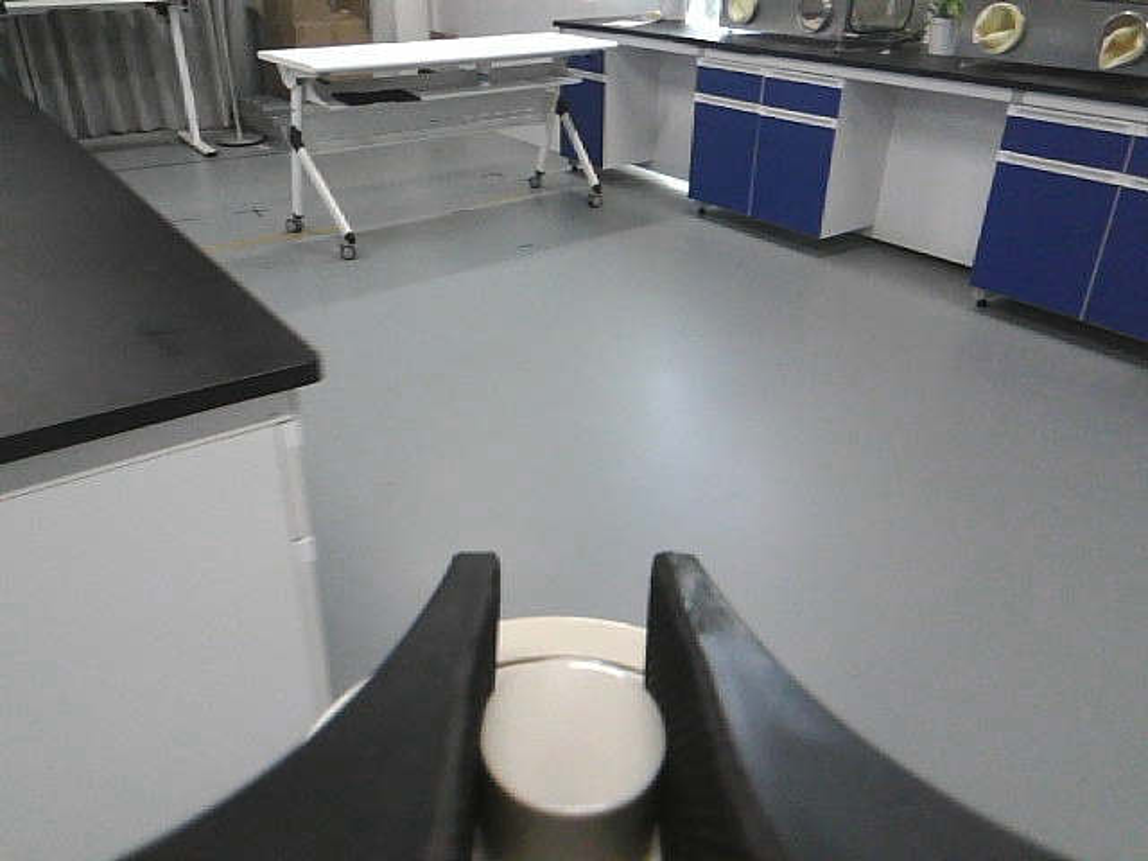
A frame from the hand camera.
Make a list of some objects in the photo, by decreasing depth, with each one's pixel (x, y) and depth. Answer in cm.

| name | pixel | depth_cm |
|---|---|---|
| blue cabinet | [723, 151] | 384.3 |
| blue cabinet | [793, 158] | 355.7 |
| blue cabinet | [1043, 232] | 283.9 |
| blue cabinet | [1118, 300] | 271.1 |
| round gold-white object | [1123, 36] | 261.8 |

